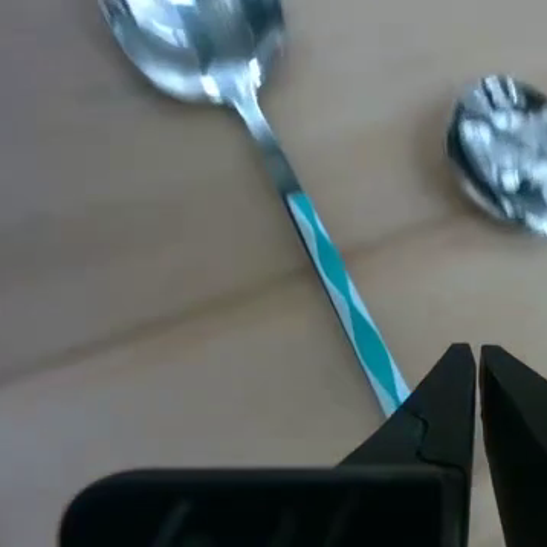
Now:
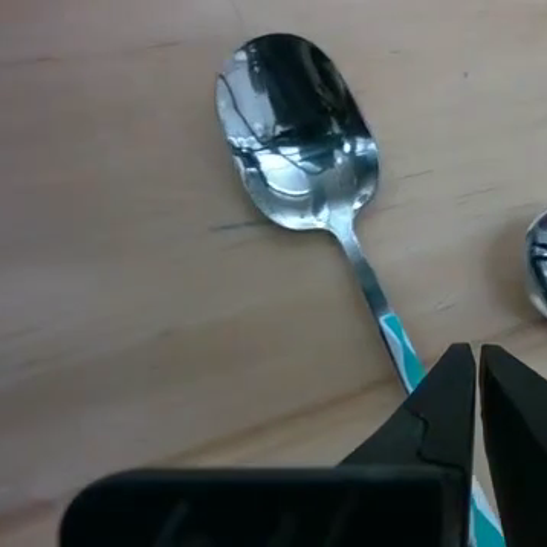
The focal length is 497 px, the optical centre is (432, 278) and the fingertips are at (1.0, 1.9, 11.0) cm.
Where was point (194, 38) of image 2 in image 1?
out of view
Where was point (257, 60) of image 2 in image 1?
out of view
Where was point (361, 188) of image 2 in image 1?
[259, 45]
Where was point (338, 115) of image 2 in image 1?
out of view
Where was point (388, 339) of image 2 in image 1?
[300, 227]
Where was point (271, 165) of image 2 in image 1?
[144, 8]
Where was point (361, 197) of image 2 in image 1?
[260, 57]
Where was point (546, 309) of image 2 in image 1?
[478, 197]
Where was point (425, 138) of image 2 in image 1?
out of view
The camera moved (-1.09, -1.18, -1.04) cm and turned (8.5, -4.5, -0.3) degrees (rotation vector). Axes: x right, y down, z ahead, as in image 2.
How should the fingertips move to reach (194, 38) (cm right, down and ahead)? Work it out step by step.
Same point in image 1: out of view, so can't triangulate
Depth ≈ 13.1 cm
Right of the camera = (x - centre x) × depth / focal length = (194 - 432) × 13.1 / 497 = -6.3 cm
Down from the camera = (y - centre y) × depth / focal length = (38 - 278) × 13.1 / 497 = -6.3 cm
Offset = (right, down, depth) - fingertips = (-6.3, -6.3, 13.1) - (1.0, 1.9, 11.0) = (-7.3, -8.2, 2.1) cm
Would closing now pinch that exact spot? no
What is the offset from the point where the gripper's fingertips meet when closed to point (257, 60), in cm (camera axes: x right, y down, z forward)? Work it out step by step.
Same point in image 1: out of view, so can't triangulate
Depth ≈ 12.1 cm
Right of the camera = (x - centre x) × depth / focal length = (257 - 432) × 12.1 / 497 = -4.3 cm
Down from the camera = (y - centre y) × depth / focal length = (60 - 278) × 12.1 / 497 = -5.3 cm
Offset = (right, down, depth) - fingertips = (-4.3, -5.3, 12.1) - (1.0, 1.9, 11.0) = (-5.3, -7.2, 1.1) cm
Would closing now pinch that exact spot? no
